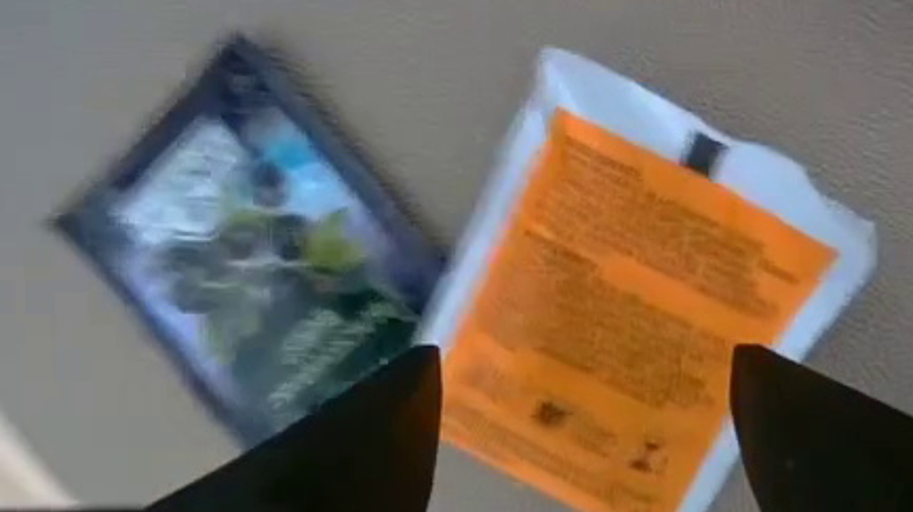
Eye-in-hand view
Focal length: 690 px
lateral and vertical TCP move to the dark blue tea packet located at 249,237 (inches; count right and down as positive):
-2.7, -0.4
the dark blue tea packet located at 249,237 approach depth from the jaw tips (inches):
1.6
